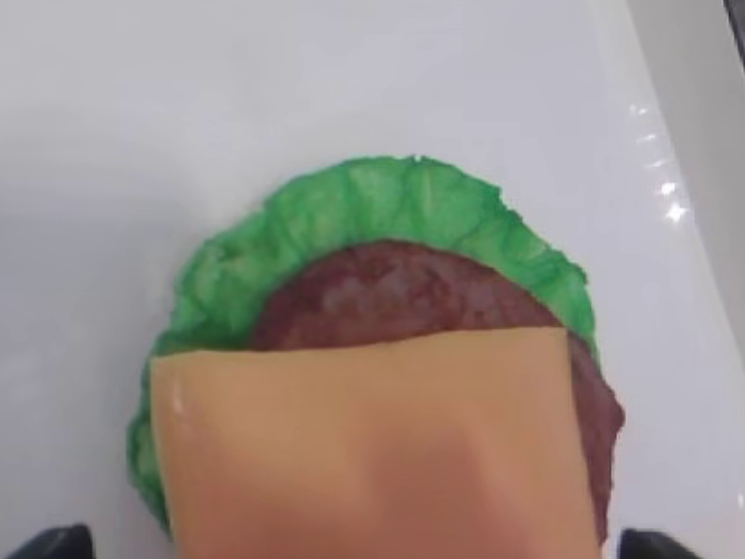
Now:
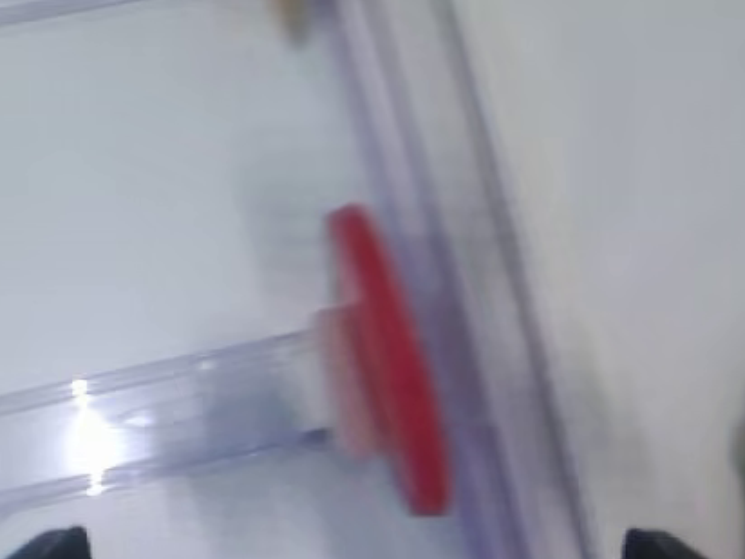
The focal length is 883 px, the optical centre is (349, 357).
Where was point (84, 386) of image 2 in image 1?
out of view
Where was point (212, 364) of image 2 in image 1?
out of view
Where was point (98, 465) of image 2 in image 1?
out of view
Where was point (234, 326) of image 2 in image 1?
out of view
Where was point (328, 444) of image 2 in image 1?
out of view
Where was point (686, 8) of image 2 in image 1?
out of view
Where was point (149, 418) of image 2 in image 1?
out of view
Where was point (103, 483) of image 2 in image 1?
out of view
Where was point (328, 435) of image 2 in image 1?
out of view
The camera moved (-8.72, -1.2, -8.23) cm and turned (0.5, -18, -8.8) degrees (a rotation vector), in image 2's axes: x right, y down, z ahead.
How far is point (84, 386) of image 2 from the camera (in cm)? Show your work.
Same point in image 1: out of view, so can't triangulate
Depth ~ 26.2 cm
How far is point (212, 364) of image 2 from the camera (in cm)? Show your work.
Same point in image 1: out of view, so can't triangulate
Depth ~ 26.6 cm
